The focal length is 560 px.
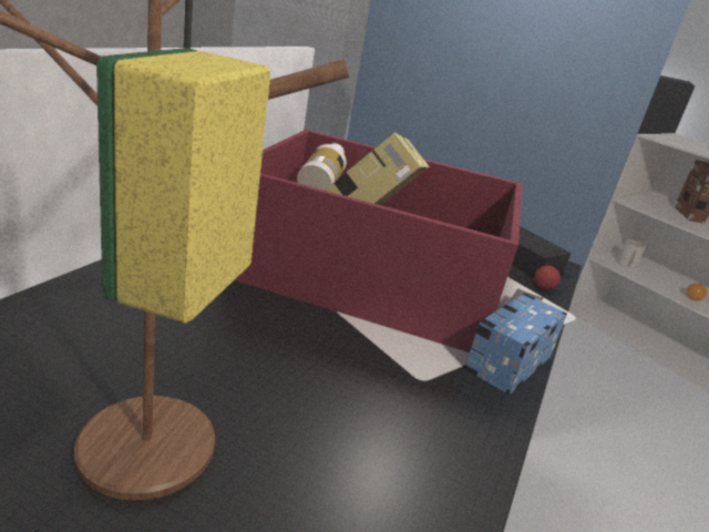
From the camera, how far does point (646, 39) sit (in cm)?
112.5

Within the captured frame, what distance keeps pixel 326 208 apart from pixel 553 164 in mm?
734

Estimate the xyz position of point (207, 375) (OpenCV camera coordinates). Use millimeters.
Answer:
(-167, 124, 641)

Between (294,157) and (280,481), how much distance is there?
2.000ft

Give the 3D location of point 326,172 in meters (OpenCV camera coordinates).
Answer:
(-0.044, -0.145, 0.874)

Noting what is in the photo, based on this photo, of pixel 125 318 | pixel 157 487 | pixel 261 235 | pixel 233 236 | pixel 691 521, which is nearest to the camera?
pixel 233 236

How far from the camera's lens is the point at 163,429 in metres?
0.538

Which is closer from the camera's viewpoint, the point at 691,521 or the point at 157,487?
the point at 157,487

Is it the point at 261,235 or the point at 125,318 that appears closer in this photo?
the point at 125,318

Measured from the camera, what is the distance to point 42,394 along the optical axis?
571 millimetres

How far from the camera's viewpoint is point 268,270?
2.685 ft

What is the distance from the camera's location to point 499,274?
2.367ft

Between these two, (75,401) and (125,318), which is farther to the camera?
(125,318)

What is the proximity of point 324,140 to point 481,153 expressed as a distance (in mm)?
481

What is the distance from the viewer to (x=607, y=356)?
6.858 feet

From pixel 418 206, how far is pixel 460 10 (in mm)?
533

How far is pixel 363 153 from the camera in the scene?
3.320 ft

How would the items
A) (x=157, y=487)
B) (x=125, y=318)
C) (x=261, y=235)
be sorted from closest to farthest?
(x=157, y=487) → (x=125, y=318) → (x=261, y=235)

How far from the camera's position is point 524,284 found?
1012 mm

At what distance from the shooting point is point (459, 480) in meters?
0.565

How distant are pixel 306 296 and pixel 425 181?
1.087 feet

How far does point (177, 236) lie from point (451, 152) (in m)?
1.226

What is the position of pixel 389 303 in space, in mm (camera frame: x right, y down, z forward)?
(48, 52, 783)
